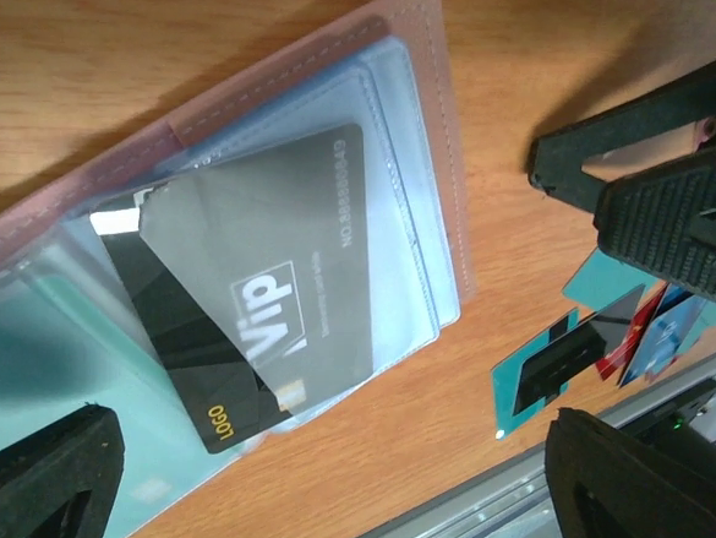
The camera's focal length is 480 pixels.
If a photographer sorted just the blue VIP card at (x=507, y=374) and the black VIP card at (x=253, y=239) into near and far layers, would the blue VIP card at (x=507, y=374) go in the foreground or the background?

The background

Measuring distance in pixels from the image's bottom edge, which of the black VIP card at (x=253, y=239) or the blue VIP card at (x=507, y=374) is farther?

The black VIP card

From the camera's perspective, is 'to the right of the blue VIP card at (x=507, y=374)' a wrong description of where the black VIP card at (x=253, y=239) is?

Yes

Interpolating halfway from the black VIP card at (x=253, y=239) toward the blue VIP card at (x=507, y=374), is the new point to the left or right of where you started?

Right

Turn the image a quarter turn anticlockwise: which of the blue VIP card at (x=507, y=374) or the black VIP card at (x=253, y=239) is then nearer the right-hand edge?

The blue VIP card

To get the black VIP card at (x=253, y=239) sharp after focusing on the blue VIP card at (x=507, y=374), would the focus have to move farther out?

No

